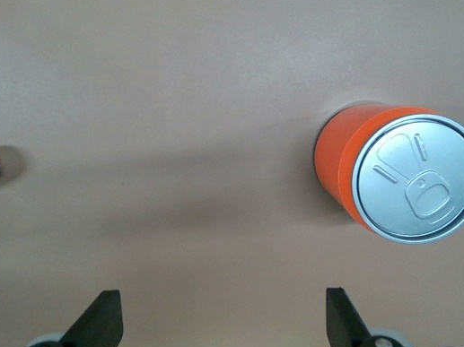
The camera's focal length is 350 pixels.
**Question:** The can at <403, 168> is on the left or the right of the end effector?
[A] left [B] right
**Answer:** B

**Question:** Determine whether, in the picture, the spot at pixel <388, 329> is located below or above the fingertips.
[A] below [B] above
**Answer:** A

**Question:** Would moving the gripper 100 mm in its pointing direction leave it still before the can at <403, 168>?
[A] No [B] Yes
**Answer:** B

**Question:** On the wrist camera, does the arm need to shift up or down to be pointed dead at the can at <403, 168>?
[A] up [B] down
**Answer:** A

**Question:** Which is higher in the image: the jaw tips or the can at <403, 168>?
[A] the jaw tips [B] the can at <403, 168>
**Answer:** B

